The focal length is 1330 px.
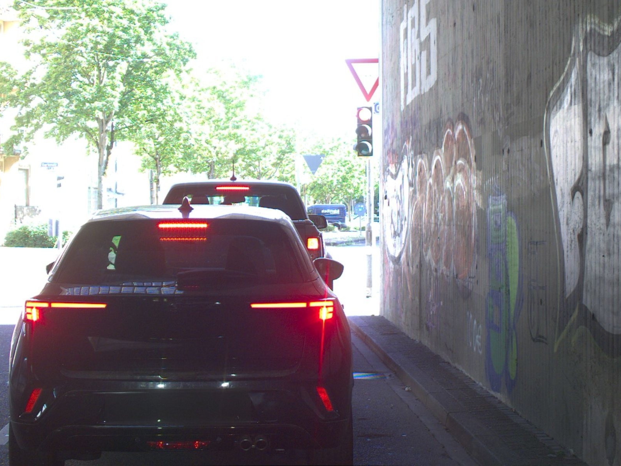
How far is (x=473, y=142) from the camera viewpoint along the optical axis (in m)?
11.4

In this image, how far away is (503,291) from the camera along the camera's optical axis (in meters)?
10.0

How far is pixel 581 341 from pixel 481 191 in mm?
3372

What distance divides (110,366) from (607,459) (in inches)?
107

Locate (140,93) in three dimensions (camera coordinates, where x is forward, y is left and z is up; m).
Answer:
(61.31, 7.84, 6.39)

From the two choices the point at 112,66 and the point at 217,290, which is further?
the point at 112,66

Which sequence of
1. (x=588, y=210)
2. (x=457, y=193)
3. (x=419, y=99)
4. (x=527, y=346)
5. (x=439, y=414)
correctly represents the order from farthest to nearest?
(x=419, y=99)
(x=457, y=193)
(x=439, y=414)
(x=527, y=346)
(x=588, y=210)

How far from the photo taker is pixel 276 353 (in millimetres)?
6515

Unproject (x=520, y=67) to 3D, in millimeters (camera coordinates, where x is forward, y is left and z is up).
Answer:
(9330, -1468, 1149)

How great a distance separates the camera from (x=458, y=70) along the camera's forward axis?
39.8 feet

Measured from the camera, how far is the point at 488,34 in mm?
10568

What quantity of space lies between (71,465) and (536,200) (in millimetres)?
3650

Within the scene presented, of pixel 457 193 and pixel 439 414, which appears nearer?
pixel 439 414

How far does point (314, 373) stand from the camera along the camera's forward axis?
21.3ft

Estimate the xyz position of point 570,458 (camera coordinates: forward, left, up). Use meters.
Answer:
(7.79, -1.51, -1.30)

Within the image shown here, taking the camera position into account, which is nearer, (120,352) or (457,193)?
(120,352)

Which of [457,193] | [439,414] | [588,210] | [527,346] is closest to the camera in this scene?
[588,210]

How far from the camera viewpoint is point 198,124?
207 ft

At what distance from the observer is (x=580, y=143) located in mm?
7644

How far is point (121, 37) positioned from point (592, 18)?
52175mm

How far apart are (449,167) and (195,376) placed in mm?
6689

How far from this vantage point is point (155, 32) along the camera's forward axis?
55640 millimetres

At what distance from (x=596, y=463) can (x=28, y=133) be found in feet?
181
